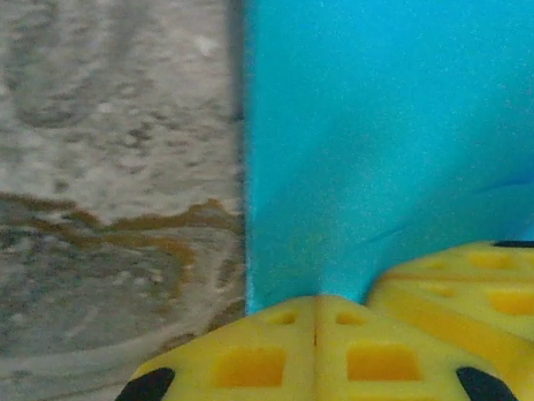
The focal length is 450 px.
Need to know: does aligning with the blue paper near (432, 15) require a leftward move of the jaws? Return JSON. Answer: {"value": false}
